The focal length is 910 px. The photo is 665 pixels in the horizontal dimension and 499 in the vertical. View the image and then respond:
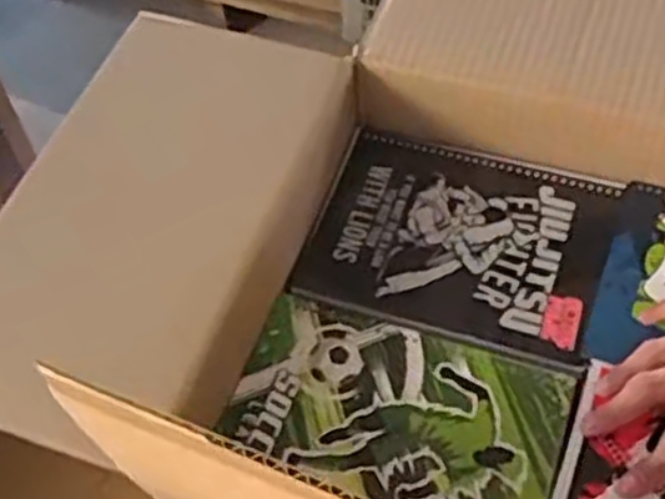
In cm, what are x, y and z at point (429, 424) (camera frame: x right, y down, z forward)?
(5.9, 10.7, 55.5)

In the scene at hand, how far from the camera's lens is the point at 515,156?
0.67 metres

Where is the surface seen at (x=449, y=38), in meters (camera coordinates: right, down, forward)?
(0.085, -0.153, 0.665)

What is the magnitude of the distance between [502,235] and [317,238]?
12.9 cm

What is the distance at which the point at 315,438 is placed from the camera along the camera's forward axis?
0.56 meters

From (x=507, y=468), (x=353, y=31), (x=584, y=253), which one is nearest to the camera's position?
(x=507, y=468)

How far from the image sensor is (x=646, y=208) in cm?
64.0

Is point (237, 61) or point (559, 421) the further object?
point (237, 61)

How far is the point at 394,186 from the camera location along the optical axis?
0.67 metres

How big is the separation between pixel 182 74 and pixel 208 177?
0.08 metres

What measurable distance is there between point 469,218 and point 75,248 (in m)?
0.28

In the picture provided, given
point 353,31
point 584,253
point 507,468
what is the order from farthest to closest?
point 353,31 → point 584,253 → point 507,468

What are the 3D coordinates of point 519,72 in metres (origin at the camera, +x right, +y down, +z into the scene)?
(0.131, -0.124, 0.644)

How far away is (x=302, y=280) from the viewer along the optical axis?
0.62 meters

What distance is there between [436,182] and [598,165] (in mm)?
115

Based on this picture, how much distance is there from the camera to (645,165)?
0.64 metres

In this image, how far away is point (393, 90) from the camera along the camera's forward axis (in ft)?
2.19

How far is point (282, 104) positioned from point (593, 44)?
22.8 centimetres

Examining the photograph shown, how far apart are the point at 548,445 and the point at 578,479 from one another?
0.03m

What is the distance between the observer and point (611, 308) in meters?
0.59

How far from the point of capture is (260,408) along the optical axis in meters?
0.57

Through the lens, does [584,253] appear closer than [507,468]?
No

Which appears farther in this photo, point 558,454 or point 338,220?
point 338,220
